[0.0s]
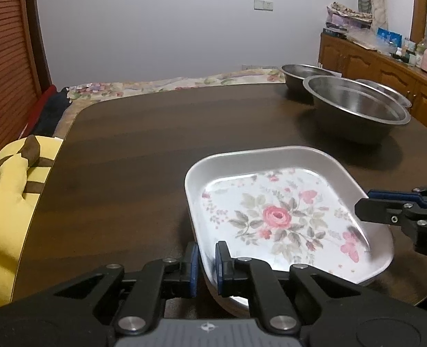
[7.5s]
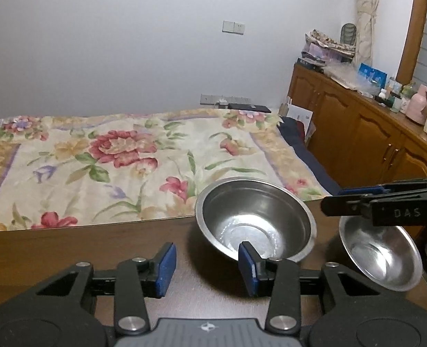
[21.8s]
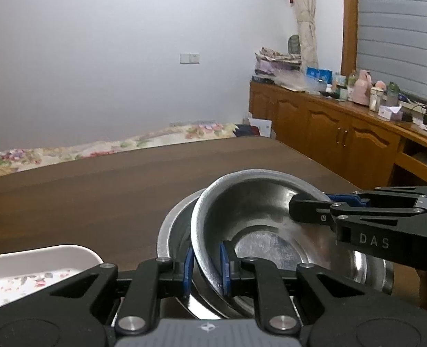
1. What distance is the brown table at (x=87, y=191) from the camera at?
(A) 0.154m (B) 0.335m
B
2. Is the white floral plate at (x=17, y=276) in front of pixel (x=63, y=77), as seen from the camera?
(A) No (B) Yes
B
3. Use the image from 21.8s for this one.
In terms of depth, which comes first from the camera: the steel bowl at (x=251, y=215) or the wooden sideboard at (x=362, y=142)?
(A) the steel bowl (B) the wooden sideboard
A
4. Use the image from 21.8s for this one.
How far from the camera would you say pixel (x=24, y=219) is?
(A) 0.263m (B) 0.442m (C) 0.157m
A
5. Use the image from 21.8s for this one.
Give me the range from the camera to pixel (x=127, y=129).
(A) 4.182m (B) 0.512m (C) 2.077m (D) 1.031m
C
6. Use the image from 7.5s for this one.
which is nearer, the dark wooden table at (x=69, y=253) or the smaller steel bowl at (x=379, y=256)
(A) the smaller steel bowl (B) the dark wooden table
B
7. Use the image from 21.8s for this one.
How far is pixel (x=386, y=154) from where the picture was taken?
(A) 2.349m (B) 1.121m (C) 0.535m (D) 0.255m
B
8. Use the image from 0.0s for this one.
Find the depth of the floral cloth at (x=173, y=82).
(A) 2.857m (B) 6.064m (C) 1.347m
C
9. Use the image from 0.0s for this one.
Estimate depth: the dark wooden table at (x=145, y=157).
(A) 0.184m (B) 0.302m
B
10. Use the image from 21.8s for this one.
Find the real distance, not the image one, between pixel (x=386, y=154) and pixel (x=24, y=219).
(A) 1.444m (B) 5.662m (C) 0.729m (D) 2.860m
A
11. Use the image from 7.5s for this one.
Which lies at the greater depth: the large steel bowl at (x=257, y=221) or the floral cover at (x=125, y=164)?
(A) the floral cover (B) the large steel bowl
A
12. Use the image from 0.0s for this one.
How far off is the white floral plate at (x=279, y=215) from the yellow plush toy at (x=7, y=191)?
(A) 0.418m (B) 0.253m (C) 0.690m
A
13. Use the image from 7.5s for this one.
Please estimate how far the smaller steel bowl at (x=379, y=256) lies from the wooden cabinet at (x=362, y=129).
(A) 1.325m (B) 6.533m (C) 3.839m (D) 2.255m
A
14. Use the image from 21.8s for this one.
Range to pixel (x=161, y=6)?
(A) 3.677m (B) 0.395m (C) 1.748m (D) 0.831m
C
